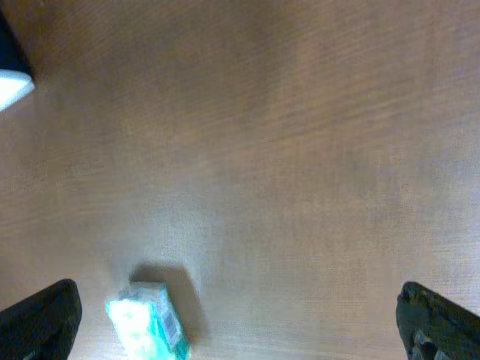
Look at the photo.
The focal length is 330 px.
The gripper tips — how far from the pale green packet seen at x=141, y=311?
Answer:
Approximately 20.0 centimetres.
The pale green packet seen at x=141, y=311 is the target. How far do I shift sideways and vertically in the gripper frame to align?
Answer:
Left by 7.9 centimetres; down by 13.7 centimetres.
